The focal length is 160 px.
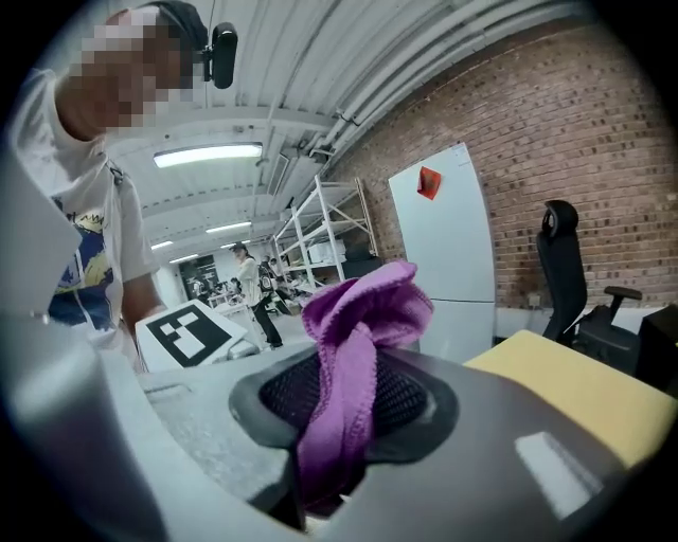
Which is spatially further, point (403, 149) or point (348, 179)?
point (348, 179)

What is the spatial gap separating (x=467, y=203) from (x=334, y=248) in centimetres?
123.9

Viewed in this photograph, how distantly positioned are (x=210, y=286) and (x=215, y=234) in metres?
1.676

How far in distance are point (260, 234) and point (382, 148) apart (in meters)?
4.596

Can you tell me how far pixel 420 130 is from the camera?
1.139m

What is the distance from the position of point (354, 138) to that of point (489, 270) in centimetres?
210.1

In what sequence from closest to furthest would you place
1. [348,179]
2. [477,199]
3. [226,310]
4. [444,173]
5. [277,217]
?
[477,199] < [444,173] < [226,310] < [348,179] < [277,217]

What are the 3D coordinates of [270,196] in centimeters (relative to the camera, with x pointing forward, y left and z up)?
(346.5, 174.2, 167.8)

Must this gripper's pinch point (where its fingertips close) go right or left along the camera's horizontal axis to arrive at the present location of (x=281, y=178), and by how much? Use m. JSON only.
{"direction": "left", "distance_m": 1.010}

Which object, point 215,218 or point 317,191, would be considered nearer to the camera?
point 317,191

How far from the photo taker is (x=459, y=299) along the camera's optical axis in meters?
0.790

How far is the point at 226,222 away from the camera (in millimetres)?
3967

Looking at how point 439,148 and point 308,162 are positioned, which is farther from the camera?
point 308,162

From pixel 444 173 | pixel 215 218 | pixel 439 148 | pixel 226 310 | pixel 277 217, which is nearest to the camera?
pixel 444 173

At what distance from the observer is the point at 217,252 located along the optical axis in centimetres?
444.3

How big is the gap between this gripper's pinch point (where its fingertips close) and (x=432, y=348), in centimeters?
124.0

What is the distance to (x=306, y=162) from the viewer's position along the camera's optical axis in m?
2.101

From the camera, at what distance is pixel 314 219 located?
3.133 m

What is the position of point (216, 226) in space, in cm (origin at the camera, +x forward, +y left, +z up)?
(380.1, 361.5, 115.2)

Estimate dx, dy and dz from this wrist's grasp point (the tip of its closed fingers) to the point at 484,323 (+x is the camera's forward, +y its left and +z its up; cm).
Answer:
(58.2, -78.6, -26.3)

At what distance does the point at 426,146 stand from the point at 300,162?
1.703 m

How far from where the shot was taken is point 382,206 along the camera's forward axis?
178.2cm

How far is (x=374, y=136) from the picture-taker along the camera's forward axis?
5.096ft

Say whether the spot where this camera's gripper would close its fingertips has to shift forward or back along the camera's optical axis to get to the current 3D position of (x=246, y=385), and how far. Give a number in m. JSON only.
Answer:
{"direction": "back", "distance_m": 0.051}

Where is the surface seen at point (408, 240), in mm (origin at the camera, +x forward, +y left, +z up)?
(976, -414, 164)

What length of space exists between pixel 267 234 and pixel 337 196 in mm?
3806

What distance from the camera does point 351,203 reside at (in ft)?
7.136
